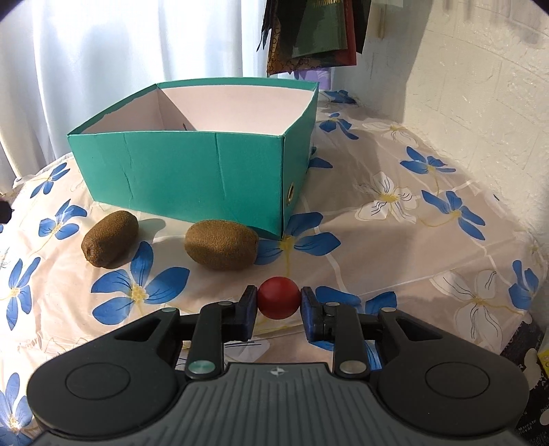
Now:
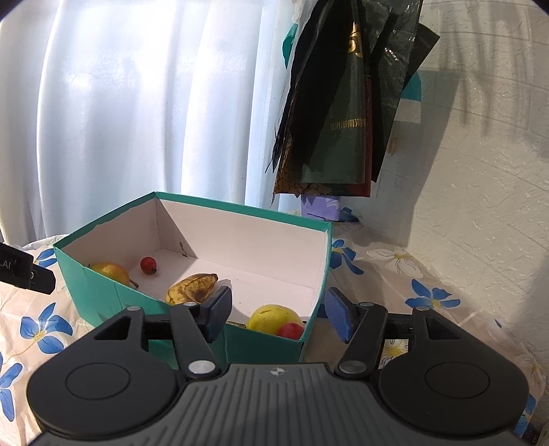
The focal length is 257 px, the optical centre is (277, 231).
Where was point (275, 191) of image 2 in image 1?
[269, 71]
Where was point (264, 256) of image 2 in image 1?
[261, 121]
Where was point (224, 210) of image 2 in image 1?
[220, 84]
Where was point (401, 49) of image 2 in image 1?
out of view
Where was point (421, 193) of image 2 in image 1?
[412, 71]
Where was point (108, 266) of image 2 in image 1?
hidden
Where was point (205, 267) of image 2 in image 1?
hidden
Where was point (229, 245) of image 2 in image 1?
[227, 116]
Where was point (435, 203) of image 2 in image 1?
[425, 79]
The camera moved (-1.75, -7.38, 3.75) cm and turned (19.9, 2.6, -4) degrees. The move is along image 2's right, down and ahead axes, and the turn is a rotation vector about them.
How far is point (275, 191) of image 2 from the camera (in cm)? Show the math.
Same point in image 1: (269, 71)
Lens distortion: too large to triangulate
Depth by eye ~ 44.6 cm
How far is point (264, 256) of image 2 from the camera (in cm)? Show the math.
Same point in image 1: (261, 121)
Lens distortion: too large to triangulate
Depth by eye ~ 37.6 cm
